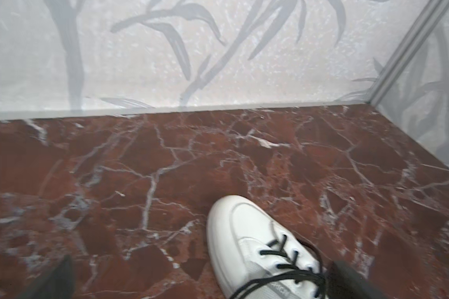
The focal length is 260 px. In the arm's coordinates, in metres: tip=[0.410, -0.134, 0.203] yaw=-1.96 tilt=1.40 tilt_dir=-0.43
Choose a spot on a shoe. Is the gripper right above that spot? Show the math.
Shoe: at (269, 271)
Going straight down, the gripper lands: below the picture
Offset right in the picture ≈ 0.113 m
Offset up in the picture ≈ 0.084 m
Picture right, in the arm's axes = (cos(yaw), sin(yaw)) = (cos(-1.96), sin(-1.96)) = (-0.379, -0.925)
Picture up, in the arm's axes = (-sin(yaw), cos(yaw)) = (0.925, -0.379)
Move = offset right · picture right + offset up · picture up = 0.113 · (-0.379, -0.925) + 0.084 · (0.925, -0.379) = (0.035, -0.136) m
New position = tip + move = (0.410, -0.134) + (0.035, -0.136) = (0.445, -0.270) m
Length of the move = √(0.035² + (-0.136)²) = 0.140 m
Lined up (within 0.02 m)? 0.140 ≥ 0.02, so no
